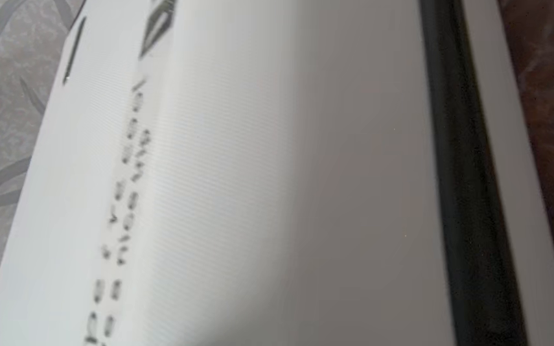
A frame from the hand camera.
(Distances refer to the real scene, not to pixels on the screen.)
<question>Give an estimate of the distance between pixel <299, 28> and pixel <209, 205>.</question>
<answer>53 mm.</answer>
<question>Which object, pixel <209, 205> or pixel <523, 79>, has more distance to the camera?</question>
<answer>Pixel <523, 79>.</answer>
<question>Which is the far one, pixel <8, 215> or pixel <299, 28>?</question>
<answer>Pixel <8, 215>.</answer>
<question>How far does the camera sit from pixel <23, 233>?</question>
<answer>226 mm.</answer>
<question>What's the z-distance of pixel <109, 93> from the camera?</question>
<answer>180 mm.</answer>
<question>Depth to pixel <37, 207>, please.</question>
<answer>216 mm.</answer>
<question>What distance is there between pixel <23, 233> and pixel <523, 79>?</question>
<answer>303 mm.</answer>
